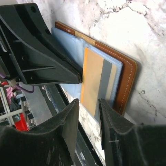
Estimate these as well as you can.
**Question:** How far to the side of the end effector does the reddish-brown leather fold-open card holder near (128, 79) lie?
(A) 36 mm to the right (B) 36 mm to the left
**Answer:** (A)

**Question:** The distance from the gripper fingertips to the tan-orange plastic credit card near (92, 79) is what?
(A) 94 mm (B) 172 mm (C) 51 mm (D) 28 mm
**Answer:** (D)

